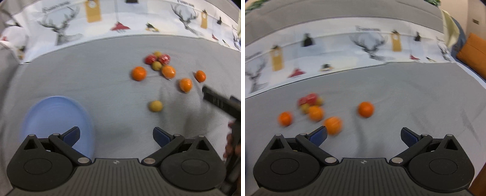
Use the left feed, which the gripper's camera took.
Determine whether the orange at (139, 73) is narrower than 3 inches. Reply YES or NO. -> YES
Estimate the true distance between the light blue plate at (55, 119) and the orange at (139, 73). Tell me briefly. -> Looks like 9.0 inches.
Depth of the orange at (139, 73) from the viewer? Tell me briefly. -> Roughly 10.5 inches.
